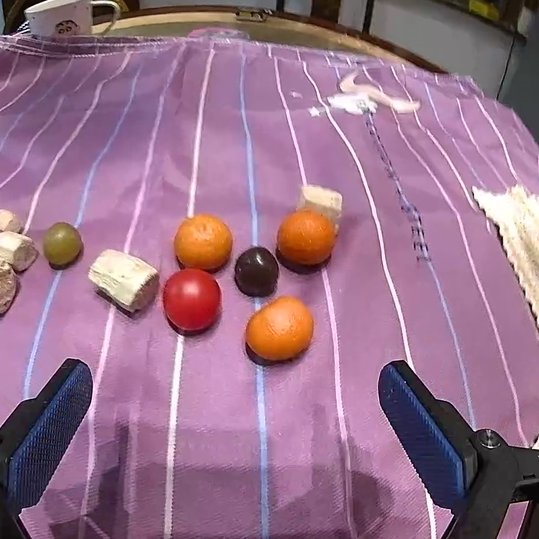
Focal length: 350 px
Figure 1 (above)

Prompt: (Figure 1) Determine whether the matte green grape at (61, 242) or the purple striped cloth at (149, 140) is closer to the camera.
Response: Should be the matte green grape.

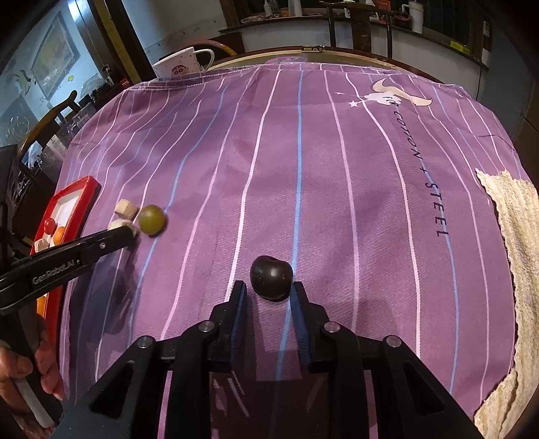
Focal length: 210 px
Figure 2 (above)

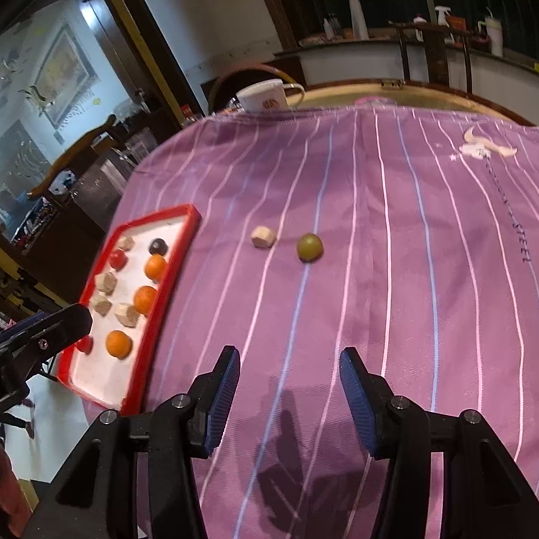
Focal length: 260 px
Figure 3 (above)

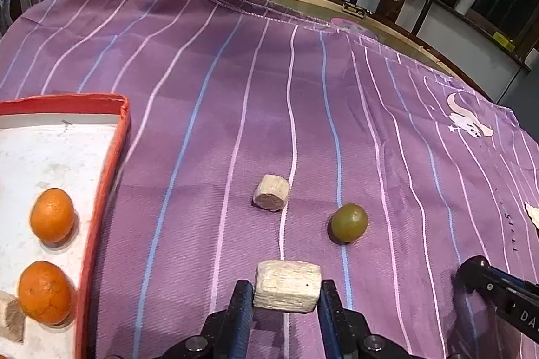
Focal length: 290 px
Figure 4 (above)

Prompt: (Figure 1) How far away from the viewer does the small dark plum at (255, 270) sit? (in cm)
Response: I'd estimate 19.6 centimeters.

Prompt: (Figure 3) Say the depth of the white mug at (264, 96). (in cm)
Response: That's 40.0 centimeters.

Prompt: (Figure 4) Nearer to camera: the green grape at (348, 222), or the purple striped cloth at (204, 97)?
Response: It looks like the green grape is nearer.

